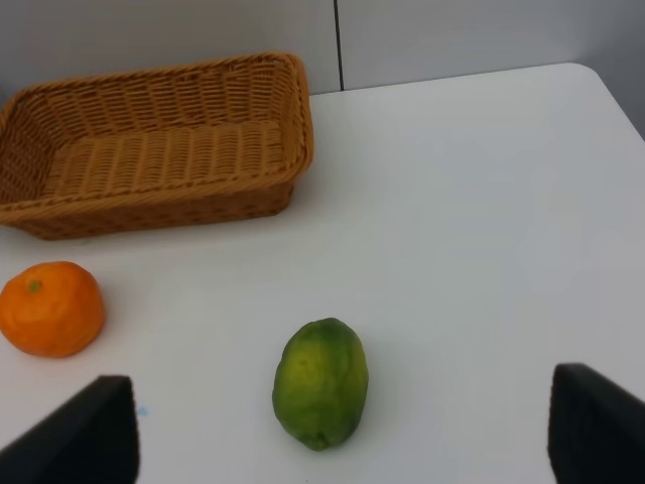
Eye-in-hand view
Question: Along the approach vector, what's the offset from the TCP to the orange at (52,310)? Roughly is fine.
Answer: about 29 cm

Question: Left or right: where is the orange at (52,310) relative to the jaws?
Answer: left

